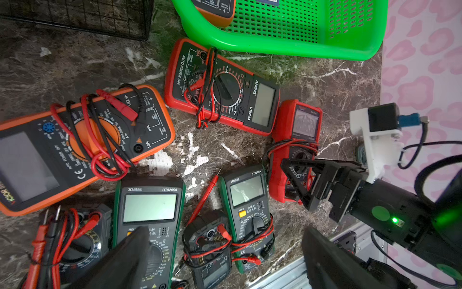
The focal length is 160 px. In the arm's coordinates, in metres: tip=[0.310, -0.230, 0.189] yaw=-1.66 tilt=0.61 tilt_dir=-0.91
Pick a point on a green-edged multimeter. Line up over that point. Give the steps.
Green-edged multimeter: pixel (150, 198)
Spot straight below the gripper: (173, 171)
Offset right in the picture ≈ -0.035 m
Offset up in the picture ≈ -0.025 m
Picture right, in the arm's axes = (cos(yaw), sin(yaw)) = (cos(-1.66), sin(-1.66)) = (-0.089, -0.996)
Picture up, in the arm's axes = (-sin(yaw), cos(yaw)) = (0.996, -0.089)
Move = offset right * picture right + offset up * picture up = -0.035 * (-0.089, -0.996) + (-0.025) * (0.996, -0.089) = (-0.022, 0.037) m
Target = tip + move = (0.310, -0.230) + (-0.022, 0.037) = (0.288, -0.193) m
Length of the move = sqrt((-0.022)^2 + 0.037^2) = 0.043 m
Lined up already (within 0.02 m)? 0.043 >= 0.02, so no
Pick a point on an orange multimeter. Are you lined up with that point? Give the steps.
Orange multimeter: pixel (45, 167)
Spot straight below the gripper: (173, 171)
Offset right in the picture ≈ -0.126 m
Offset up in the picture ≈ 0.024 m
Picture right, in the arm's axes = (cos(yaw), sin(yaw)) = (cos(-1.66), sin(-1.66)) = (-0.089, -0.996)
Picture up, in the arm's axes = (-sin(yaw), cos(yaw)) = (0.996, -0.089)
Move = offset right * picture right + offset up * picture up = -0.126 * (-0.089, -0.996) + 0.024 * (0.996, -0.089) = (0.035, 0.123) m
Target = tip + move = (0.310, -0.230) + (0.035, 0.123) = (0.345, -0.107) m
Length of the move = sqrt(0.035^2 + 0.123^2) = 0.128 m
Lined up (within 0.02 m)? 0.128 >= 0.02, so no
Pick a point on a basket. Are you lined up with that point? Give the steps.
Basket: pixel (307, 28)
Spot straight below the gripper: (173, 171)
Offset right in the picture ≈ 0.264 m
Offset up in the picture ≈ 0.255 m
Picture right, in the arm's axes = (cos(yaw), sin(yaw)) = (cos(-1.66), sin(-1.66)) = (-0.089, -0.996)
Picture up, in the arm's axes = (-sin(yaw), cos(yaw)) = (0.996, -0.089)
Move = offset right * picture right + offset up * picture up = 0.264 * (-0.089, -0.996) + 0.255 * (0.996, -0.089) = (0.230, -0.286) m
Target = tip + move = (0.310, -0.230) + (0.230, -0.286) = (0.540, -0.516) m
Length of the move = sqrt(0.230^2 + (-0.286)^2) = 0.367 m
Lined up (within 0.02 m)? 0.367 >= 0.02, so no
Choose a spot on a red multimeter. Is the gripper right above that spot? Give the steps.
Red multimeter: pixel (297, 128)
Spot straight below the gripper: (173, 171)
Offset right in the picture ≈ 0.203 m
Offset up in the picture ≈ 0.062 m
Picture right, in the arm's axes = (cos(yaw), sin(yaw)) = (cos(-1.66), sin(-1.66)) = (-0.089, -0.996)
Picture up, in the arm's axes = (-sin(yaw), cos(yaw)) = (0.996, -0.089)
Move = offset right * picture right + offset up * picture up = 0.203 * (-0.089, -0.996) + 0.062 * (0.996, -0.089) = (0.044, -0.208) m
Target = tip + move = (0.310, -0.230) + (0.044, -0.208) = (0.354, -0.438) m
Length of the move = sqrt(0.044^2 + (-0.208)^2) = 0.213 m
Lined up (within 0.02 m)? 0.213 >= 0.02, so no
